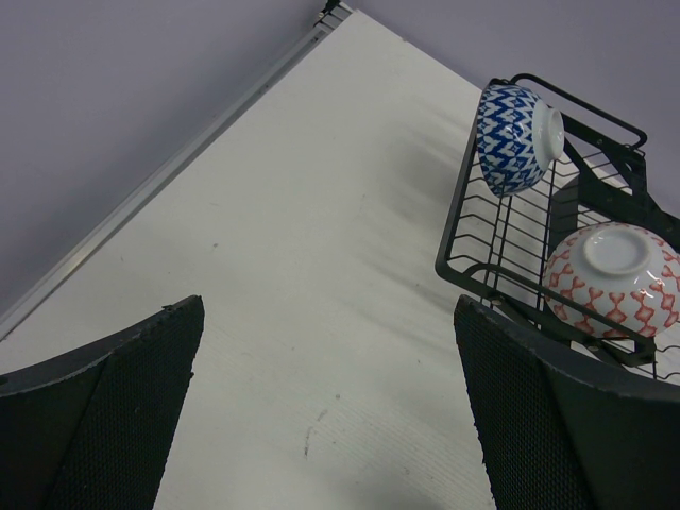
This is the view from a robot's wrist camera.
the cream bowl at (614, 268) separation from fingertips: 303 mm
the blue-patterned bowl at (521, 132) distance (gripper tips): 315 mm
